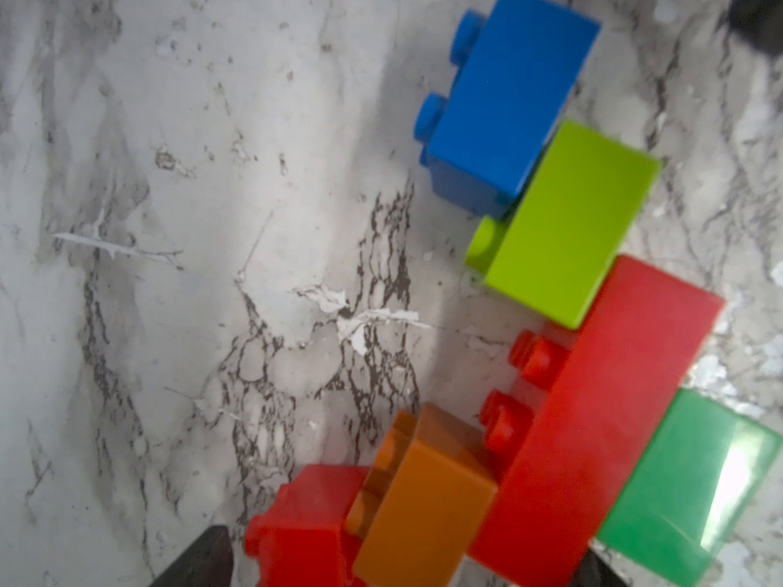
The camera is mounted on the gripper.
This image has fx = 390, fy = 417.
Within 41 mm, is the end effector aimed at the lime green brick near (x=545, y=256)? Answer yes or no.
No
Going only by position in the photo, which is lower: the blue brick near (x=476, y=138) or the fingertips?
The fingertips
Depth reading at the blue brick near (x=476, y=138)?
74 mm
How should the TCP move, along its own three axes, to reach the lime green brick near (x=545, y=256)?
Right by 30 mm, up by 66 mm, forward by 7 mm
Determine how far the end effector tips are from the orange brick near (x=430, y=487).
28 mm
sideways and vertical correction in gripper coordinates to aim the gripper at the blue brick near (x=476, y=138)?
Right by 18 mm, up by 84 mm
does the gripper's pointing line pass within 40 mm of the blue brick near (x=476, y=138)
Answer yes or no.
No
